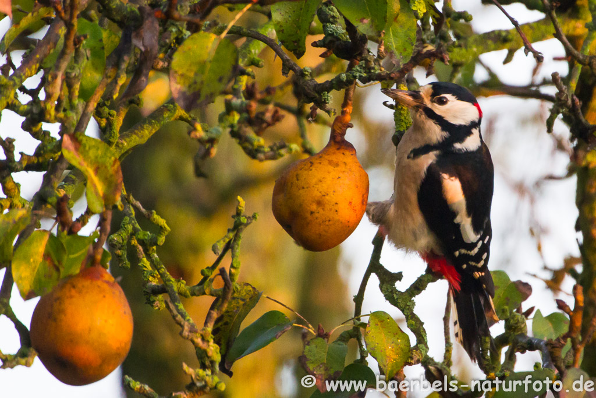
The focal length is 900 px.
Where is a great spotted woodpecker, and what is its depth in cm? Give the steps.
Pixel: (445, 201)
Edge pixels: (428, 84), (474, 358)
Size in the image = sqrt((474 - 428)^2 + (358 - 84)^2) = 278 px
Physical size: about 20.7 cm
Depth = focal length * physical size / size in the image = 900 * 20.7 / 278 = 67.0 cm
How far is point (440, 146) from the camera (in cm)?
66.6
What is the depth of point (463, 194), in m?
0.665
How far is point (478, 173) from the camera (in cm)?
66.8
